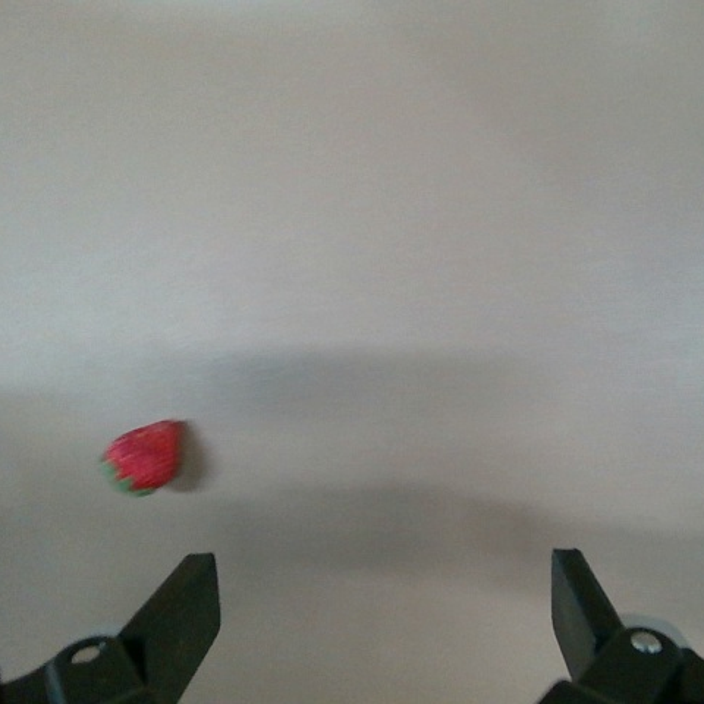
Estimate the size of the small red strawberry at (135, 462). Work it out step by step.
Real span ≈ 3.5 cm
Edge pixels: (105, 473), (178, 449)
Span in the image = sqrt((178 - 105)^2 + (473 - 449)^2) = 77 px
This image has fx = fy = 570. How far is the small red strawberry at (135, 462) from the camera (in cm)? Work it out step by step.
Distance = focal length * real span / span in the image = 570 * 3.5 / 77 = 25.9 cm
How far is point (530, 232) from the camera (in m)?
0.247
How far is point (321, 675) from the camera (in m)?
0.263
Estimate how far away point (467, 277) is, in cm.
25.2
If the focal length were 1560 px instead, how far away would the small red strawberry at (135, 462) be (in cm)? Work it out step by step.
Distance = focal length * real span / span in the image = 1560 * 3.5 / 77 = 70.9 cm
